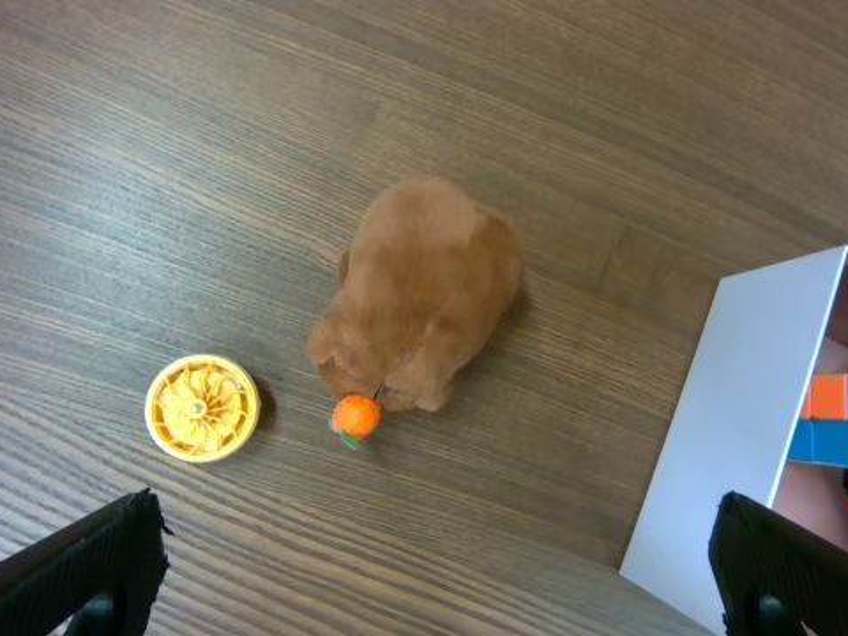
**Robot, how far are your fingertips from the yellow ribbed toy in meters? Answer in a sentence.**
The gap from the gripper tips to the yellow ribbed toy is around 0.203 metres.

